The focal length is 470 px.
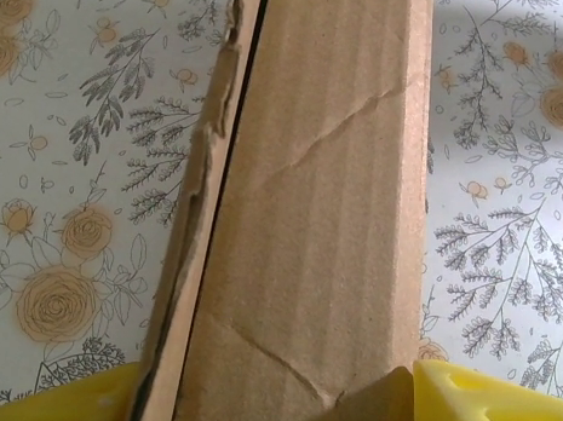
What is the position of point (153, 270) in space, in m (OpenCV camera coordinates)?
(-0.070, 0.033, 0.256)

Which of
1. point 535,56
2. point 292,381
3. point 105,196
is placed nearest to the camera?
point 292,381

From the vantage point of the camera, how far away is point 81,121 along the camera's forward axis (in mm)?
285

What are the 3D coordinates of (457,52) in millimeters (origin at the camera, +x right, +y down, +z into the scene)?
(130, -117, 350)

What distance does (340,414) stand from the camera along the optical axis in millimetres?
81

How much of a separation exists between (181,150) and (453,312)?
7.36 inches

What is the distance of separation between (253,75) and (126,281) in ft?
0.574

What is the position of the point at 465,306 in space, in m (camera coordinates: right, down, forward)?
(0.107, 0.056, 0.274)

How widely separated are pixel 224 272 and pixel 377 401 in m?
0.037

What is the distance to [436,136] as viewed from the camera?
0.318 m

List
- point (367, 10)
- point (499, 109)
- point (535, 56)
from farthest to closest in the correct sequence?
point (535, 56), point (499, 109), point (367, 10)

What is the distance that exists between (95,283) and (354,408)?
0.201m

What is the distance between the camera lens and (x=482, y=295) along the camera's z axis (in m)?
0.278

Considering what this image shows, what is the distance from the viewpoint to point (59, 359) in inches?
9.15

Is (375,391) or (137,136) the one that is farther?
(137,136)

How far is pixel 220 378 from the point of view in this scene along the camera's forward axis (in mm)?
84

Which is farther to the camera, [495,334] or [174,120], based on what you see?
[174,120]

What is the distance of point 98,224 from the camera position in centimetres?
26.2

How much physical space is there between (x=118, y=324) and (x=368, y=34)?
0.636 feet

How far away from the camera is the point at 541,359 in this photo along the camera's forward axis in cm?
26.8

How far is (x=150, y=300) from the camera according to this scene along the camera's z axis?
0.250m

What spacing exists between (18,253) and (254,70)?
0.200m

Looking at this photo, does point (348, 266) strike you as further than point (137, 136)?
No
